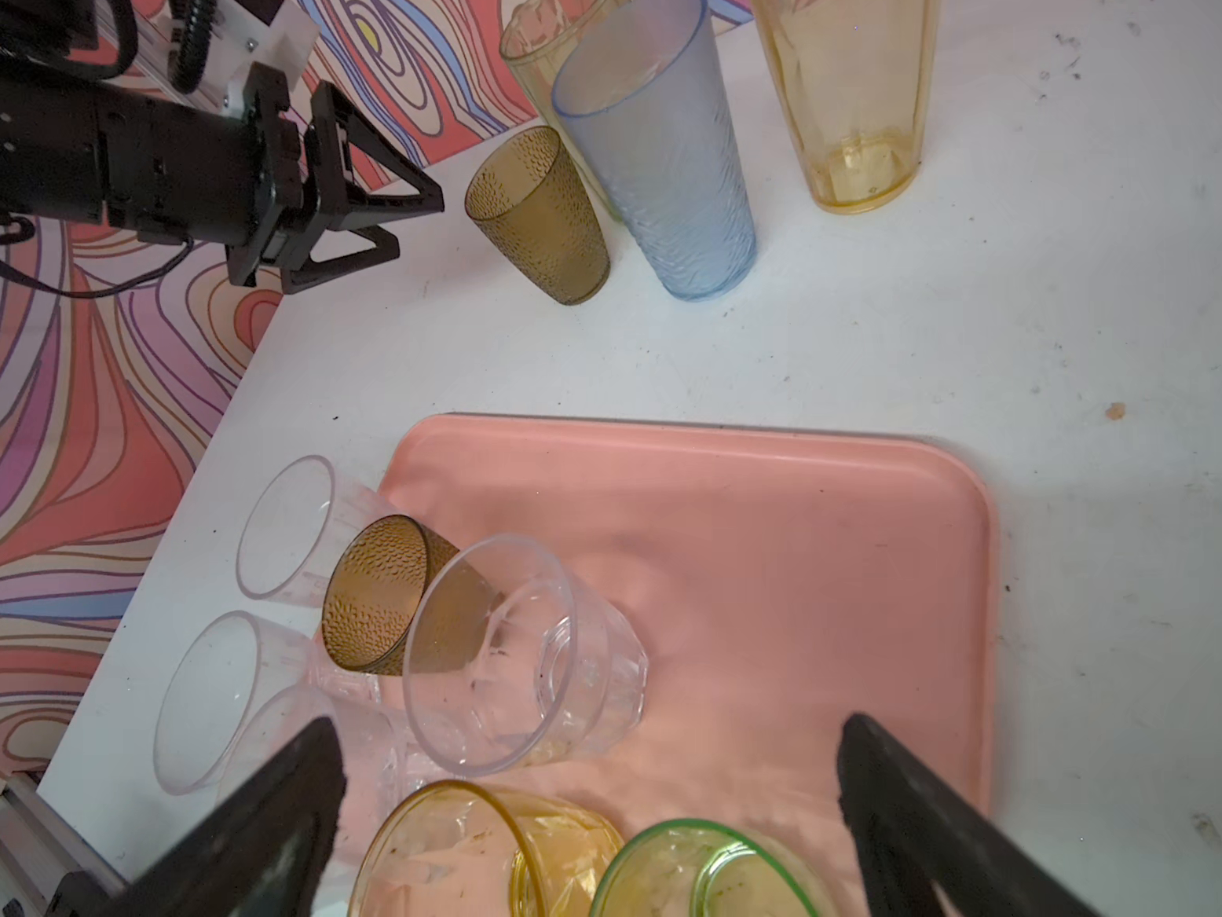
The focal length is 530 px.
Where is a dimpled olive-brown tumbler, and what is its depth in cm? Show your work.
Pixel: (529, 207)
Opposite edges: (494, 245), (588, 198)
Size in pixels = sqrt((588 - 494)^2 + (245 - 198)^2) = 105 px
Real size: about 6.9 cm
Distance from the camera = focal length * real size / size in pixels = 530 * 6.9 / 105 = 34.8 cm
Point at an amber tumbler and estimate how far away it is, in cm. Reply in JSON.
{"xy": [393, 558], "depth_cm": 27.0}
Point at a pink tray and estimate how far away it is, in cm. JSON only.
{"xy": [792, 558], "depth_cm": 24.9}
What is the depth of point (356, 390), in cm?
52.0
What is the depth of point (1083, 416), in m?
0.219
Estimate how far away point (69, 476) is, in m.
0.579
